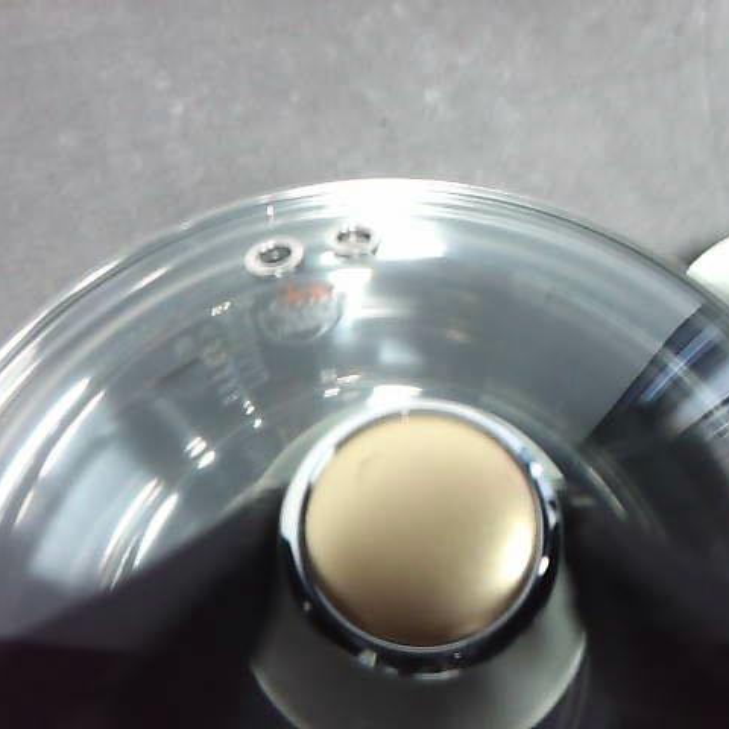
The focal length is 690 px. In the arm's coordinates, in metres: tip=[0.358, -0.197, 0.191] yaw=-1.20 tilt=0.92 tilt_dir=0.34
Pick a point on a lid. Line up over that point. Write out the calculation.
Lid: at (148, 403)
Going straight down, the gripper lands at: (420, 504)
Error right in the image ~ -0.079 m
Error up in the image ~ 0.052 m
Image right, in the arm's axes = (cos(yaw), sin(yaw)) = (cos(-1.20), sin(-1.20)) = (0.362, -0.932)
Image up, in the arm's axes = (-sin(yaw), cos(yaw)) = (0.932, 0.362)
Move = error right * image right + error up * image up = -0.079 * (0.362, -0.932) + 0.052 * (0.932, 0.362) = (0.020, 0.092) m
New position = tip + move = (0.358, -0.197) + (0.020, 0.092) = (0.378, -0.105) m
Length of the move = sqrt(0.020**2 + 0.092**2) = 0.094 m
Lined up before moving (within 0.02 m)? 0.094 >= 0.02, so no
